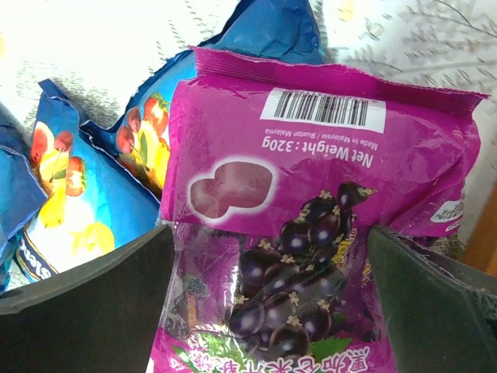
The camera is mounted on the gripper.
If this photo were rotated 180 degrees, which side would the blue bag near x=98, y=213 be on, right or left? right
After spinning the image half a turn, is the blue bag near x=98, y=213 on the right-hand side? yes
